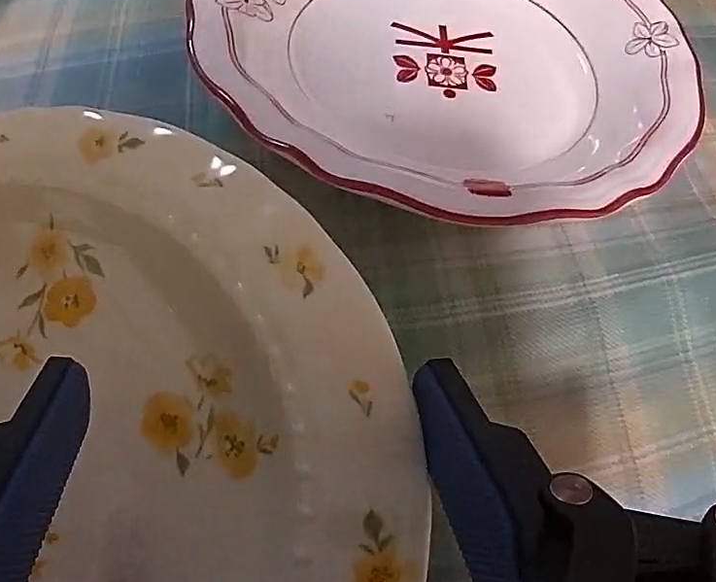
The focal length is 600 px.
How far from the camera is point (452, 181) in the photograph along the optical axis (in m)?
0.146

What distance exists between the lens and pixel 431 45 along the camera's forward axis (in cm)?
20.4

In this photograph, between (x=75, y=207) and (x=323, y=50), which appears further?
(x=323, y=50)

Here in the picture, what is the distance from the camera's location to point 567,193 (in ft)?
0.474

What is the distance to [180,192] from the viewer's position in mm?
136

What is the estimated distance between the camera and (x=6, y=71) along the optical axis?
19.8cm

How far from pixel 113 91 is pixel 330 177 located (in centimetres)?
10.8

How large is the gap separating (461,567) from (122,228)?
0.381 feet

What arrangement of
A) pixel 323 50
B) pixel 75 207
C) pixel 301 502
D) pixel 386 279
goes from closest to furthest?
pixel 301 502, pixel 75 207, pixel 386 279, pixel 323 50

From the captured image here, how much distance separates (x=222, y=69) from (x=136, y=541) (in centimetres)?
12.6

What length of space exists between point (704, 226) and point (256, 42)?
0.163 metres

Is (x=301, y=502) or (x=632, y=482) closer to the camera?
(x=301, y=502)

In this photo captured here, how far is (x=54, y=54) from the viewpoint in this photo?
203 millimetres

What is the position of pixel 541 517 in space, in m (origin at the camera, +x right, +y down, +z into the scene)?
(0.028, 0.033, 0.080)

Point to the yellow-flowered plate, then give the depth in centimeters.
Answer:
(124, 538), 12.0 centimeters

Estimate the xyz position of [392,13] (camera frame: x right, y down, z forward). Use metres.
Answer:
(0.016, -0.104, 0.210)

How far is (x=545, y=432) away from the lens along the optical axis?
147 millimetres

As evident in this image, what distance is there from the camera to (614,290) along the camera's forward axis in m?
0.168
